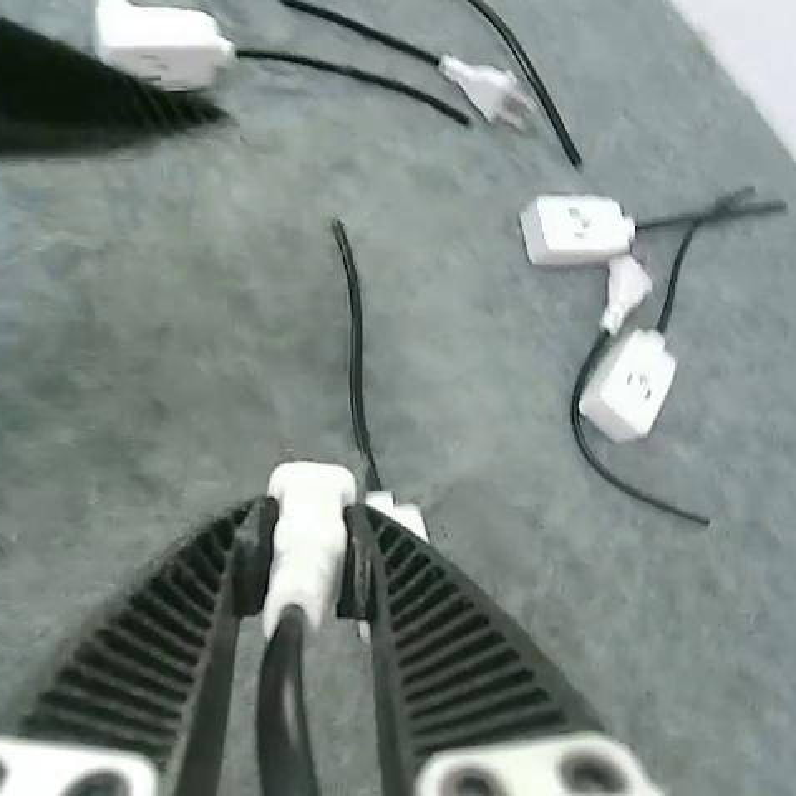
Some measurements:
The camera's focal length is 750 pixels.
**Question:** Would you mind estimating how wide the white plug at column 629, row 388 is?
**Answer:** 0.034 metres

**Question:** Width of the white socket block at column 569, row 231 greater than 0.01 metres?
**Answer:** yes

**Question:** Please estimate the real-world length of the white socket block at column 569, row 231, taking its longest visible dimension.
**Answer:** 0.058 metres

**Question:** Please tell me the depth of the white socket block at column 569, row 231 as seen from the camera.
**Answer:** 0.368 metres

**Question:** Measure how far the white plug at column 629, row 388 and the white socket block at column 569, row 231 are from each other.
**Answer:** 0.083 metres

